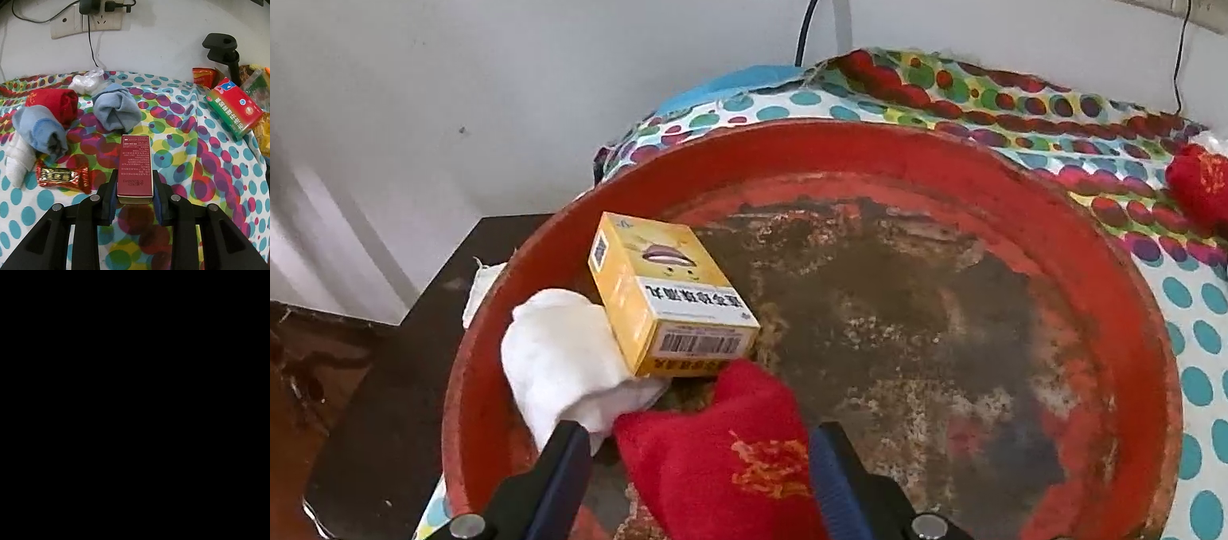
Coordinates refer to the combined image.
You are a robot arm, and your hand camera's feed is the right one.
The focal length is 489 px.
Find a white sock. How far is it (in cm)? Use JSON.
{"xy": [562, 361], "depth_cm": 18.6}
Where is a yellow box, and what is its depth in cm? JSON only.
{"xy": [661, 294], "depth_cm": 19.5}
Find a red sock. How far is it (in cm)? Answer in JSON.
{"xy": [740, 500], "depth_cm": 12.3}
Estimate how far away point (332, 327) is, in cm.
134.2
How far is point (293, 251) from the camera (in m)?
1.082
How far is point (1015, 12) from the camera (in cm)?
30.3
